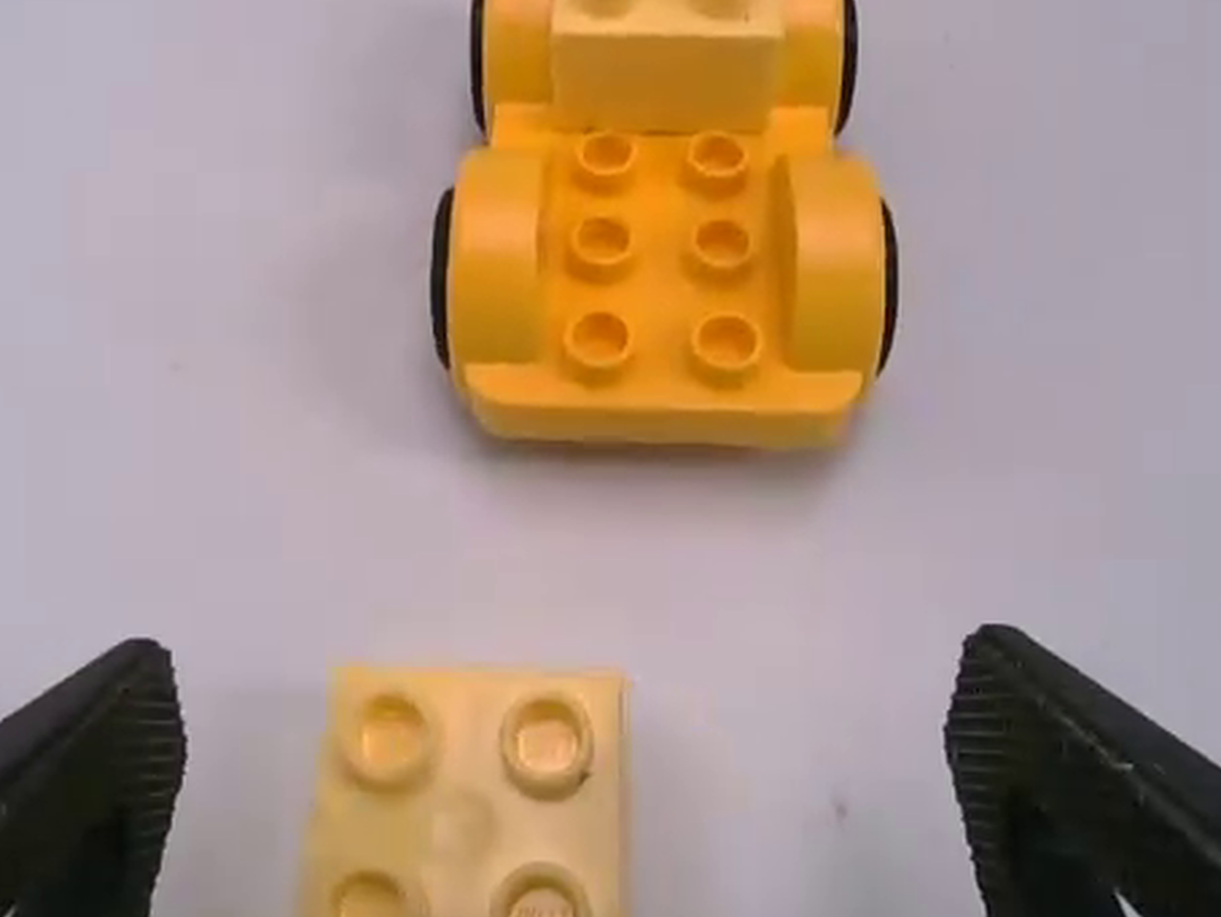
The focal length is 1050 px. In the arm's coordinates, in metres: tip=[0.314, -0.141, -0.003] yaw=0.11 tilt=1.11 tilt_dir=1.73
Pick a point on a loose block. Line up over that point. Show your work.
Loose block: pixel (463, 826)
Where the gripper would land: (581, 735)
Error right in the image ≈ -0.012 m
Error up in the image ≈ -0.009 m
Image right, in the arm's axes = (cos(yaw), sin(yaw)) = (cos(0.11), sin(0.11)) = (0.994, 0.110)
Image up, in the arm's axes = (-sin(yaw), cos(yaw)) = (-0.110, 0.994)
Move = error right * image right + error up * image up = -0.012 * (0.994, 0.110) + (-0.009) * (-0.110, 0.994) = (-0.011, -0.010) m
New position = tip + move = (0.314, -0.141) + (-0.011, -0.010) = (0.303, -0.151) m
Distance to move = sqrt((-0.011)^2 + (-0.010)^2) = 0.015 m
Lined up to begin with (within 0.02 m)? 0.015 < 0.02, so yes
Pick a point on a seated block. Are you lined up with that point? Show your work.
Seated block: pixel (668, 60)
Where the gripper would land: (581, 735)
Error right in the image ≈ 0.014 m
Error up in the image ≈ 0.086 m
Image right, in the arm's axes = (cos(yaw), sin(yaw)) = (cos(0.11), sin(0.11)) = (0.994, 0.110)
Image up, in the arm's axes = (-sin(yaw), cos(yaw)) = (-0.110, 0.994)
Move = error right * image right + error up * image up = 0.014 * (0.994, 0.110) + 0.086 * (-0.110, 0.994) = (0.004, 0.087) m
New position = tip + move = (0.314, -0.141) + (0.004, 0.087) = (0.318, -0.054) m
Distance to move = sqrt(0.004^2 + 0.087^2) = 0.087 m
Lined up (within 0.02 m)? 0.087 >= 0.02, so no
